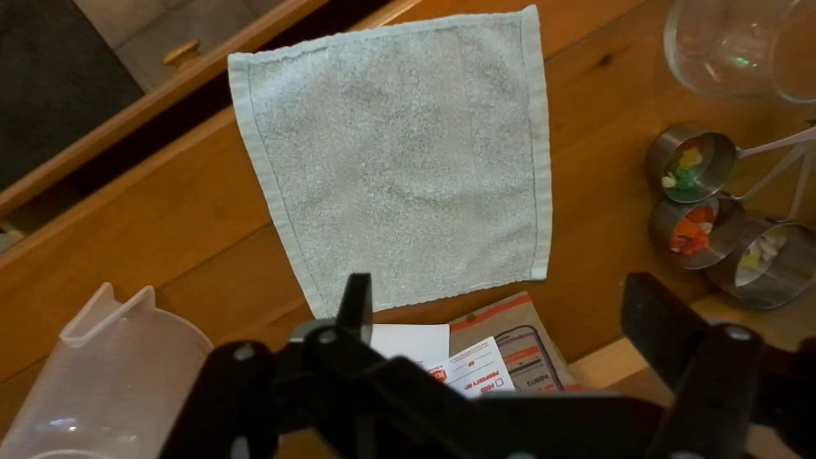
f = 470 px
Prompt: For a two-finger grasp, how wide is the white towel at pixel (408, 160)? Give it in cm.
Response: About 23.3 centimetres

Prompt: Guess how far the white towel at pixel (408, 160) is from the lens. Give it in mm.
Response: About 372 millimetres

